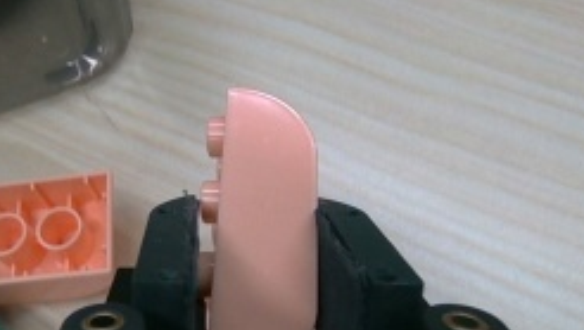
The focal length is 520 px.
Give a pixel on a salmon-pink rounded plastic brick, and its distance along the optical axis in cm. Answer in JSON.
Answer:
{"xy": [262, 248], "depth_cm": 9.8}

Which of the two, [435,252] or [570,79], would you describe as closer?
[435,252]

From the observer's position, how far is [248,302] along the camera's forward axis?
0.310 ft

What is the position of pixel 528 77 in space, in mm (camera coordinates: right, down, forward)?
(82, -30, 202)

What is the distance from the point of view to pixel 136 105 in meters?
0.185

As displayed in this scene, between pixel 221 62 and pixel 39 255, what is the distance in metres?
0.100

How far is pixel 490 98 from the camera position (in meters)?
0.196

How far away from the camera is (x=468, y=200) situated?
174mm

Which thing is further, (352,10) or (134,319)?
(352,10)

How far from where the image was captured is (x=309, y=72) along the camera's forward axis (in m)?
0.198

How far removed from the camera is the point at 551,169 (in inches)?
7.17

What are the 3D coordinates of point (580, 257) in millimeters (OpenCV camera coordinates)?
(84, 28, 167)

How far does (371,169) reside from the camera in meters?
0.178

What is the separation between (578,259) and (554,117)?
5.2cm

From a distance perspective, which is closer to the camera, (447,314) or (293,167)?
(447,314)

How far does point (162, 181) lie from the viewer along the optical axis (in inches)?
6.70
